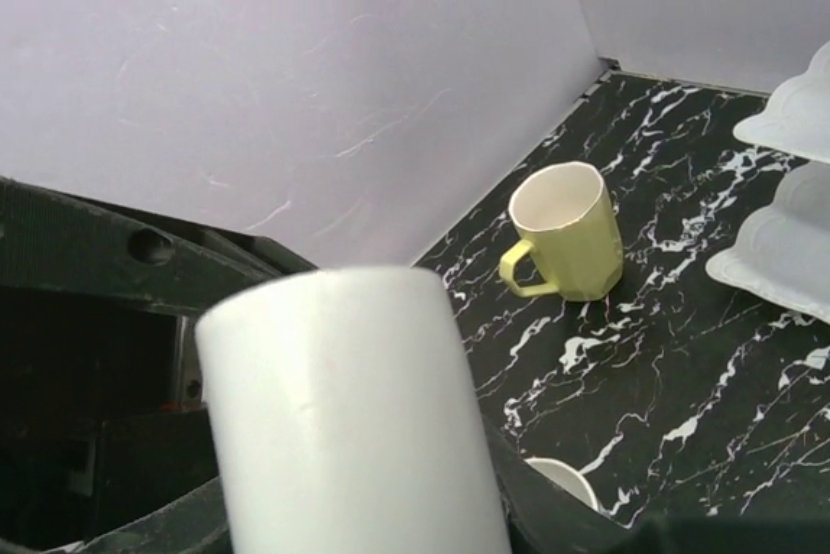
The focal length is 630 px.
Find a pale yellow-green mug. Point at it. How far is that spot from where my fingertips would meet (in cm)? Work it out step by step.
Where the fingertips would meet: pixel (388, 427), depth ~ 14.9 cm
Pale yellow-green mug: pixel (563, 217), depth ~ 55.9 cm
Ahead = object depth - fingertip depth = 55.9 - 14.9 = 41.0 cm
Right of the fingertips ~ 13.4 cm
Down from the fingertips ~ -13.9 cm
Total distance = sqrt(ahead**2 + right**2 + down**2) = sqrt(41.0**2 + 13.4**2 + (-13.9)**2) = 45.3 cm
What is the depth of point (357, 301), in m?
0.09
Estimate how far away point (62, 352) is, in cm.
14.5
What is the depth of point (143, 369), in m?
0.16
